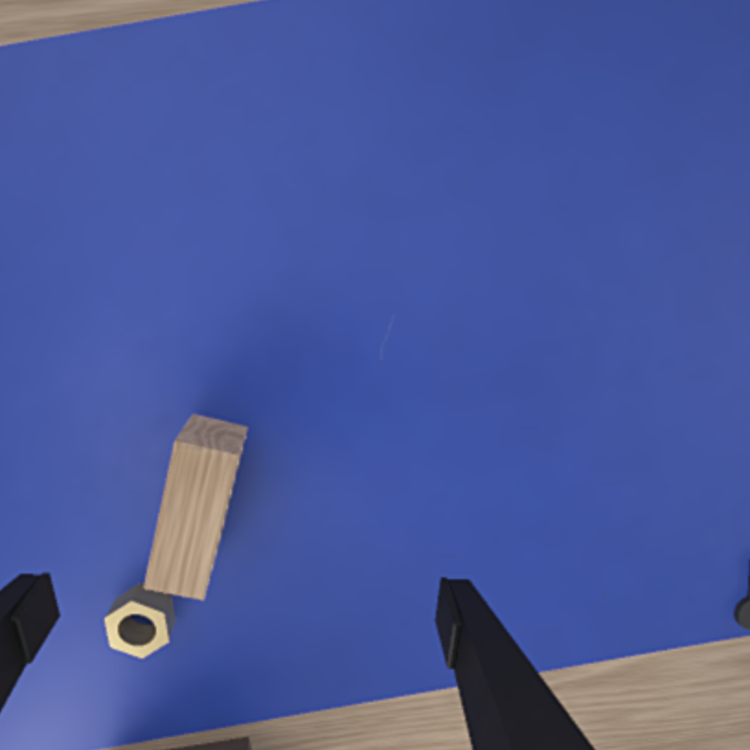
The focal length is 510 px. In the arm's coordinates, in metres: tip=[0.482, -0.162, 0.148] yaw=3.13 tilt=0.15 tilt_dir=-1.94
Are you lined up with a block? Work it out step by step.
Block: pixel (193, 506)
Where the gripper would land: (265, 468)
Error right in the image ≈ -0.024 m
Error up in the image ≈ 0.000 m
Image right, in the arm's axes = (cos(yaw), sin(yaw)) = (cos(3.13), sin(3.13)) = (-1.000, 0.012)
Image up, in the arm's axes = (-sin(yaw), cos(yaw)) = (-0.012, -1.000)
Move = error right * image right + error up * image up = -0.024 * (-1.000, 0.012) + 0.000 * (-0.012, -1.000) = (0.024, 0.000) m
Target = tip + move = (0.482, -0.162) + (0.024, 0.000) = (0.506, -0.162) m
Length of the move = sqrt(0.024^2 + 0.000^2) = 0.024 m
Lined up (within 0.02 m)? 0.024 >= 0.02, so no
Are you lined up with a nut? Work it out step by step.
Nut: pixel (138, 633)
Where the gripper would land: (265, 468)
Error right in the image ≈ -0.059 m
Error up in the image ≈ -0.078 m
Image right, in the arm's axes = (cos(yaw), sin(yaw)) = (cos(3.13), sin(3.13)) = (-1.000, 0.012)
Image up, in the arm's axes = (-sin(yaw), cos(yaw)) = (-0.012, -1.000)
Move = error right * image right + error up * image up = -0.059 * (-1.000, 0.012) + (-0.078) * (-0.012, -1.000) = (0.060, 0.077) m
Target = tip + move = (0.482, -0.162) + (0.060, 0.077) = (0.542, -0.085) m
Length of the move = sqrt(0.060^2 + 0.077^2) = 0.098 m
Lined up (within 0.02 m)? 0.098 >= 0.02, so no
